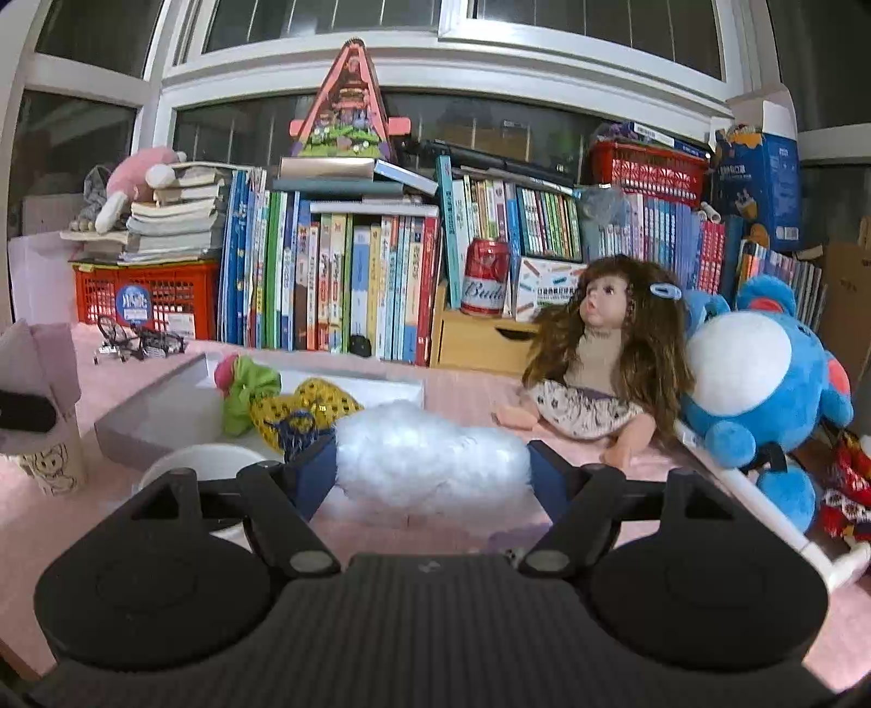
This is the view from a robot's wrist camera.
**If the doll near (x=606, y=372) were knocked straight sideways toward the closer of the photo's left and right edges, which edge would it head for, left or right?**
right

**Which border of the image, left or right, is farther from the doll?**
left

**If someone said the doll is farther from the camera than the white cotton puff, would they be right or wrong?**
right

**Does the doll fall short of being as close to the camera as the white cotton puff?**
yes

